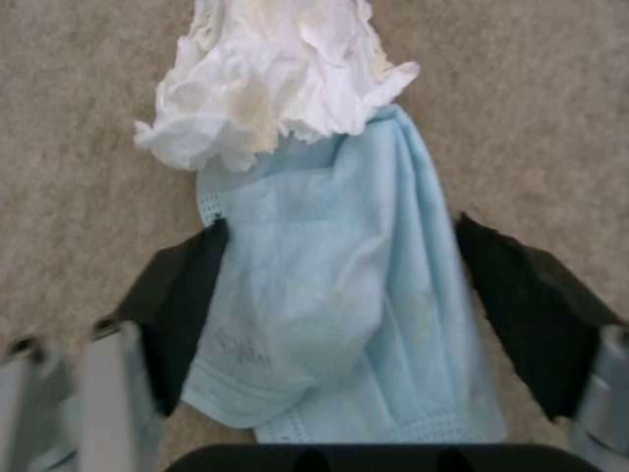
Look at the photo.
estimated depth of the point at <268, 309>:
10.3 centimeters
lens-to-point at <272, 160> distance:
11.9 centimeters
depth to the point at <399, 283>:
10.5 centimeters
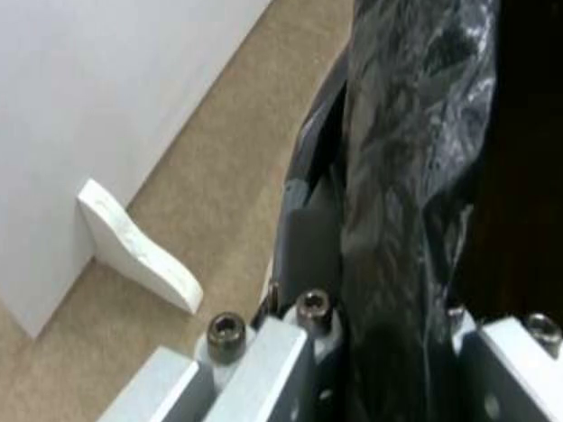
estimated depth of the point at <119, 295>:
55.7 centimeters
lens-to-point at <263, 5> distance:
78.1 centimeters
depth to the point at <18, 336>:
53.2 centimeters
